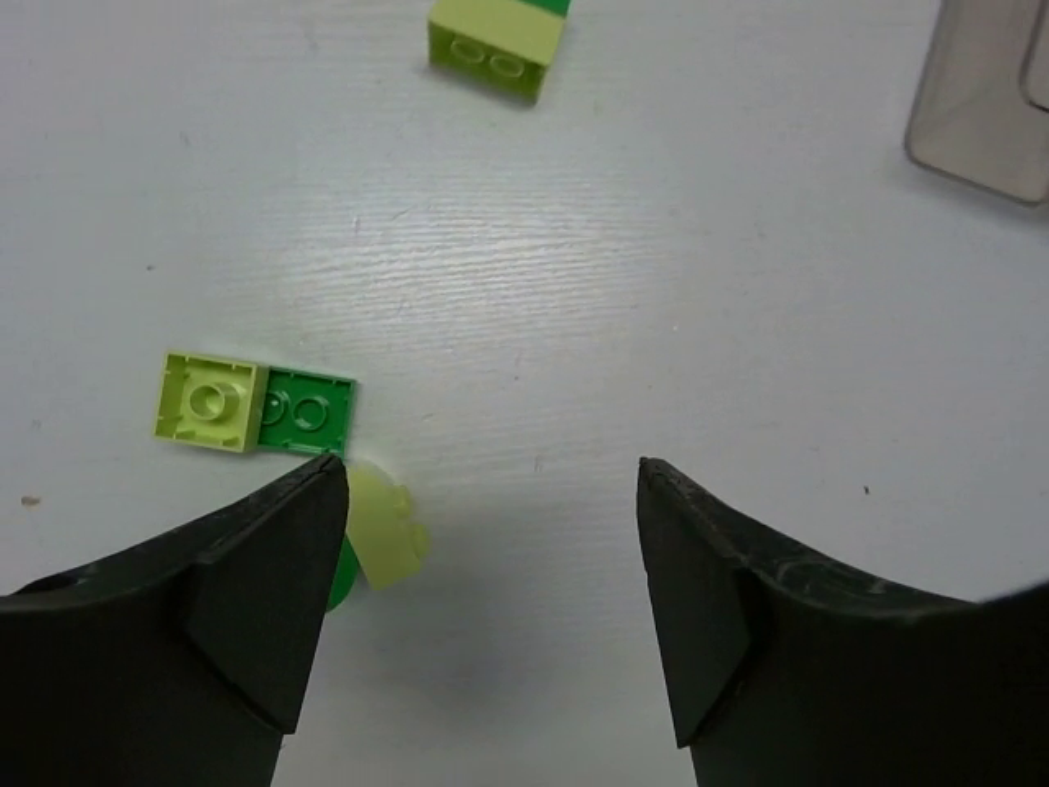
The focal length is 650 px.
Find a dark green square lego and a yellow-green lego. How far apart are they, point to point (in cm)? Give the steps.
Dark green square lego: at (307, 409), depth ≈ 25.0 cm
Yellow-green lego: at (500, 41), depth ≈ 23.3 cm
Offset in the image plane ≈ 15.4 cm
Depth offset = 25.0 - 23.3 = 1.7 cm
Straight-line distance = √(offset in the image plane² + depth offset²) = √(15.4² + 1.7²) = 15.5 cm
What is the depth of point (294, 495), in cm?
11.7
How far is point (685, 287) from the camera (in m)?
0.28
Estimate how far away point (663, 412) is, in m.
0.28
